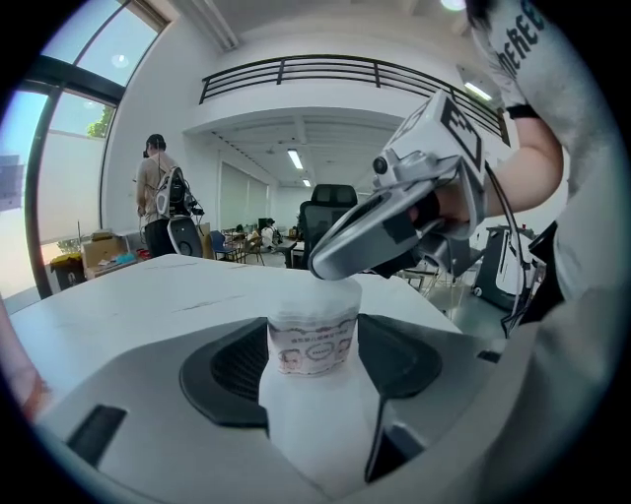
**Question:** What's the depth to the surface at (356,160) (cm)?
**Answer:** The depth is 351.9 centimeters.

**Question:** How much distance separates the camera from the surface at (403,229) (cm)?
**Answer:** Roughly 8.9 centimeters.

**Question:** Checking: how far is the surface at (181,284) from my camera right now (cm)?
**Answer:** About 22.9 centimeters.

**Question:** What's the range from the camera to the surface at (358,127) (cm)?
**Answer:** I'd estimate 207.1 centimeters.

